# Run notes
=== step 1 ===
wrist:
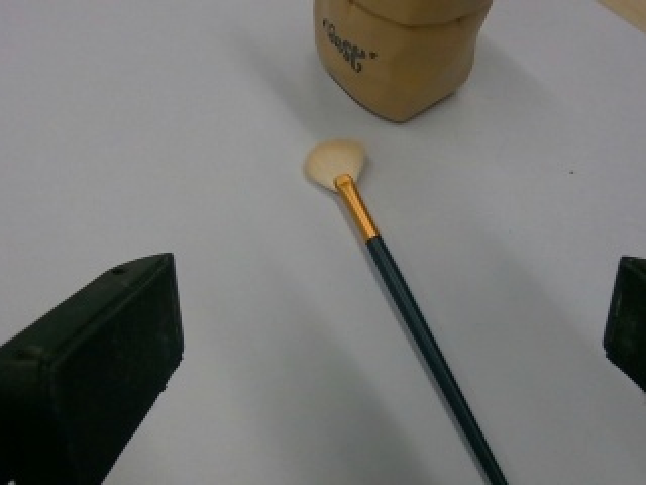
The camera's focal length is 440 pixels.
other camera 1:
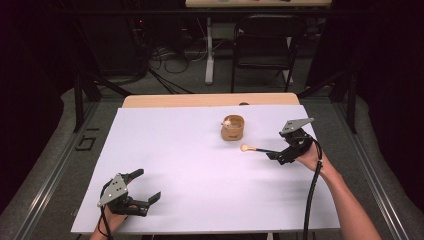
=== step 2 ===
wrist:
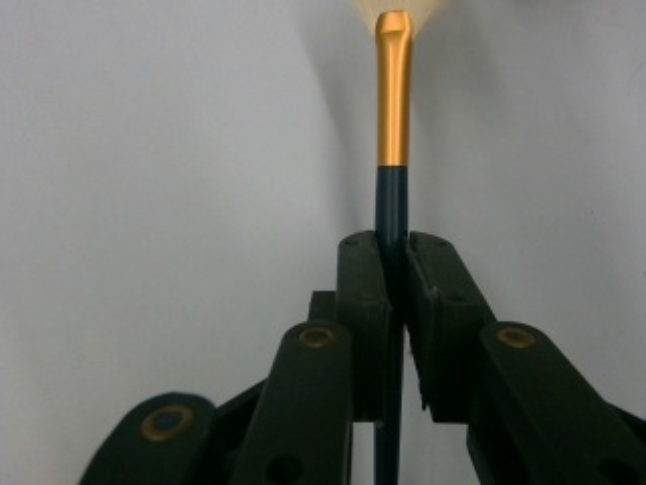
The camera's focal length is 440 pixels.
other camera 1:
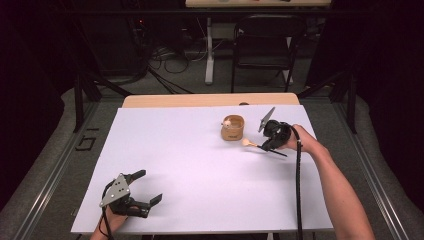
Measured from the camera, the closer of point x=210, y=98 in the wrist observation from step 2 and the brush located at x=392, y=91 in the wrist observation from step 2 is the brush located at x=392, y=91 in the wrist observation from step 2.
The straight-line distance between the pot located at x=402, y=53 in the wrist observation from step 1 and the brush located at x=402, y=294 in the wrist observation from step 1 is 10.3 centimetres.
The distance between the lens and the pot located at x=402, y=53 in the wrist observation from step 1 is 18.7 centimetres.
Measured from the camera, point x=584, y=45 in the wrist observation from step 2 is 12.9 centimetres away.
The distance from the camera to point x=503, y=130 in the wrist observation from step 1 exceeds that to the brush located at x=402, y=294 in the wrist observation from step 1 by 4.6 centimetres.
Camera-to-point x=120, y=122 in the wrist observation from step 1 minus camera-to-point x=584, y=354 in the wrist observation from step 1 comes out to 5.7 centimetres.
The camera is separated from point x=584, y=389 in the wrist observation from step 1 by 16.5 centimetres.
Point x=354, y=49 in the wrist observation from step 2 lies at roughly 13.4 centimetres from the camera.
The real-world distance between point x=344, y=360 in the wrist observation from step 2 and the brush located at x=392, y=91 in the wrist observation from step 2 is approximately 5.1 centimetres.
